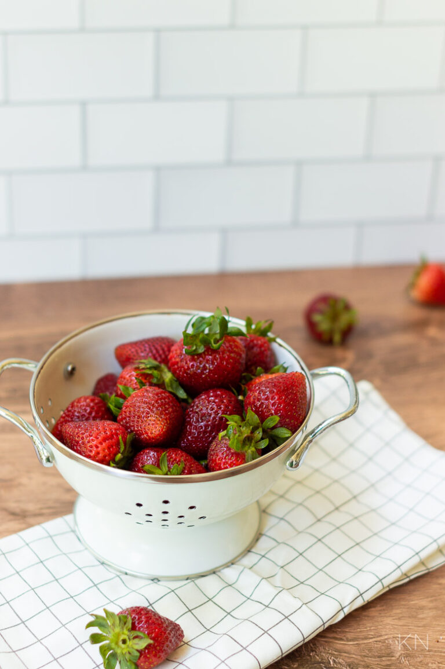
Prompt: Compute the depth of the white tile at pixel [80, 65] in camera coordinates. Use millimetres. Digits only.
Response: 1002

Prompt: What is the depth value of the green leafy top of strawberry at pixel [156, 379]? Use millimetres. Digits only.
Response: 695

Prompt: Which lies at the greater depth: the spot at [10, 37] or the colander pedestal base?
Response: spot at [10, 37]

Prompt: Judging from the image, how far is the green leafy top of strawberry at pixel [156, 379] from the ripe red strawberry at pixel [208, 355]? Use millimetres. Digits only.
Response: 38

